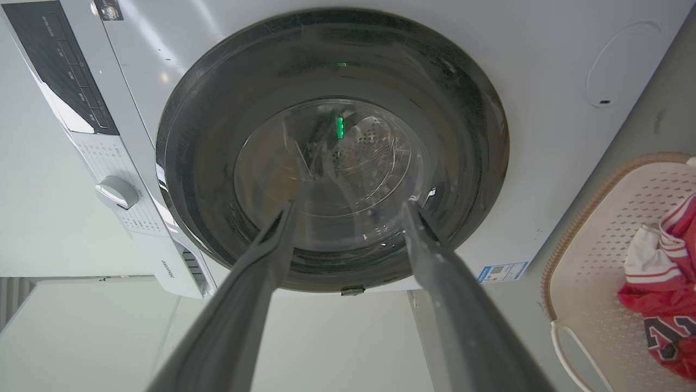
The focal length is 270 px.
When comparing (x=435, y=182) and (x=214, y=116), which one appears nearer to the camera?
(x=214, y=116)

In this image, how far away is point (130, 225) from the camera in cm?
47.6

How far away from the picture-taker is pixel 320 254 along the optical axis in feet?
1.761

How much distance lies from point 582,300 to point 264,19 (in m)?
0.619

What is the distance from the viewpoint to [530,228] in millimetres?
543

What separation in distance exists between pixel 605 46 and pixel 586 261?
1.040 ft

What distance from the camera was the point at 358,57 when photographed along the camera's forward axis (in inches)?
11.56

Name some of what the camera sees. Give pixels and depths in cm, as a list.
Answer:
- basket (598, 229): 38.8 cm

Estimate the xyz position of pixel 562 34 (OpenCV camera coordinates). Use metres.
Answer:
(0.272, -0.200, 0.327)

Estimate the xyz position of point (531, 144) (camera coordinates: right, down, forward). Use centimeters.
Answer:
(29.2, -7.7, 42.0)

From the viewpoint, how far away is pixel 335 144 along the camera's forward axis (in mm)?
427

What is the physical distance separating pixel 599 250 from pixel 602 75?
0.260 meters

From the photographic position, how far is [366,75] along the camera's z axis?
30.8cm

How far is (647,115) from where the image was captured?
0.384 m

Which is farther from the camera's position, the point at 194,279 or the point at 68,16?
the point at 194,279

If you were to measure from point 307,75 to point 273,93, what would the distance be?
0.046m

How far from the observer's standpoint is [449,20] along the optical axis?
0.999ft
